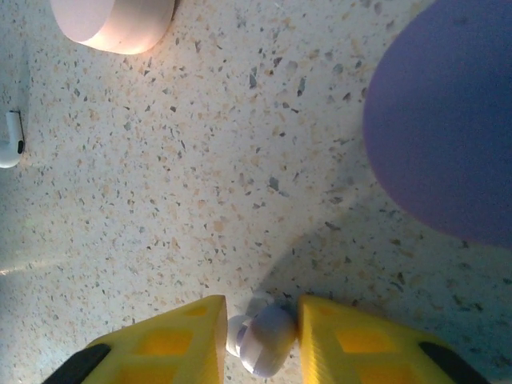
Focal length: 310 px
Going left to right through the image, is the tiny lavender plastic earbud @ (268, 340) the first of the white stemmed earbud @ (10, 140) and the tiny lavender plastic earbud @ (268, 340) you would count?

No.

Which half of the photo should I crop off to remove the white stemmed earbud @ (10, 140), right or left?

Left.

If the tiny lavender plastic earbud @ (268, 340) were moved to exactly where the white stemmed earbud @ (10, 140) is, would it look smaller in the photo?

Yes.

